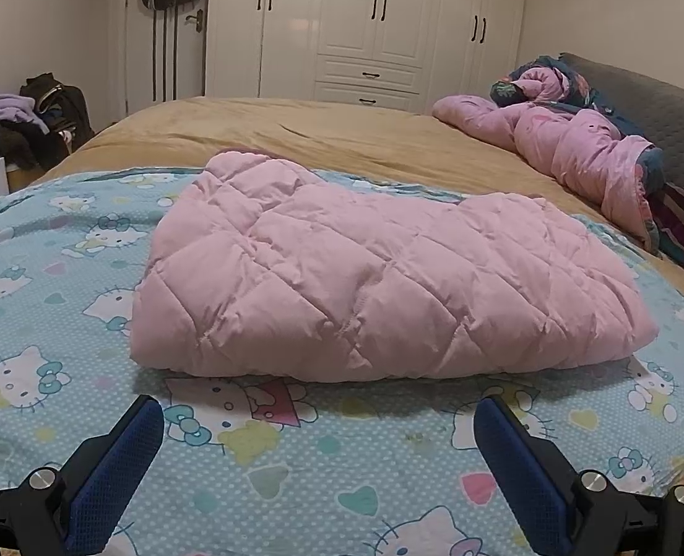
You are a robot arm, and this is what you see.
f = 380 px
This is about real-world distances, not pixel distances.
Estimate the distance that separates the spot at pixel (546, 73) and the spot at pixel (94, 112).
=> Roughly 322.4 cm.
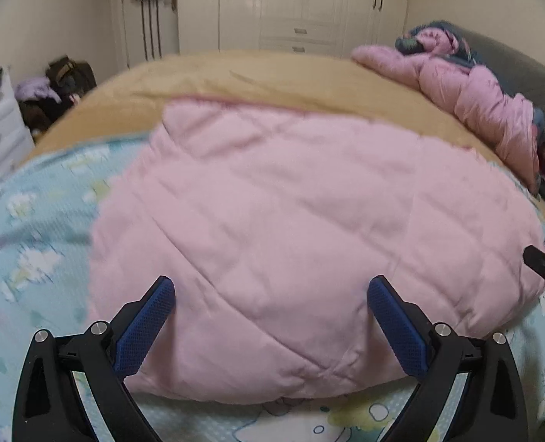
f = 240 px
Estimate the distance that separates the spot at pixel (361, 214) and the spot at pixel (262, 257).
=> Roughly 7.2 cm.
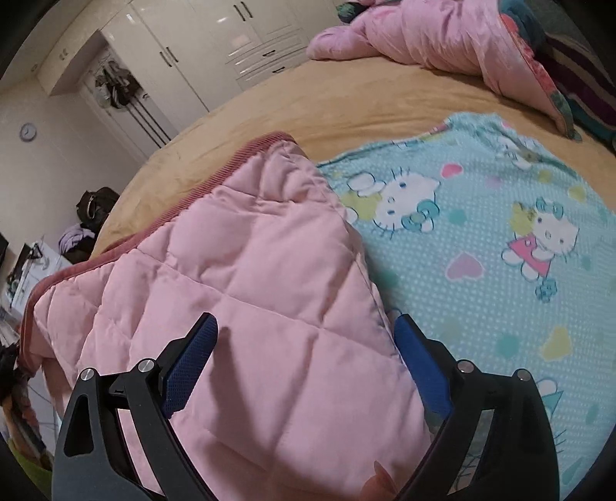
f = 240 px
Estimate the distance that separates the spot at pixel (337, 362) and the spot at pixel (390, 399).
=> Roughly 3.2 cm.
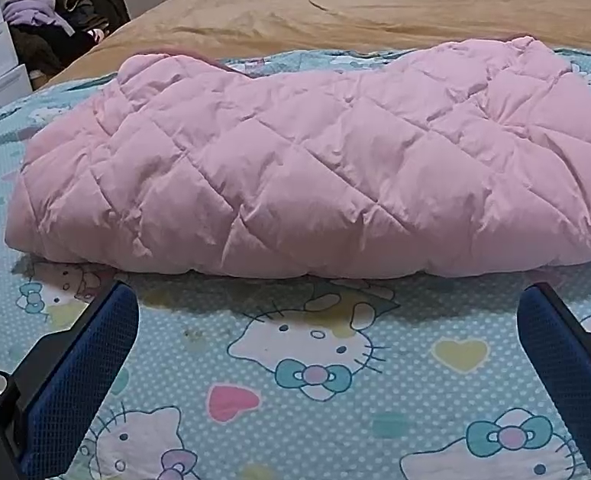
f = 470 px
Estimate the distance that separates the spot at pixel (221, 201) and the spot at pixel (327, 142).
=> Roughly 9.2 cm.
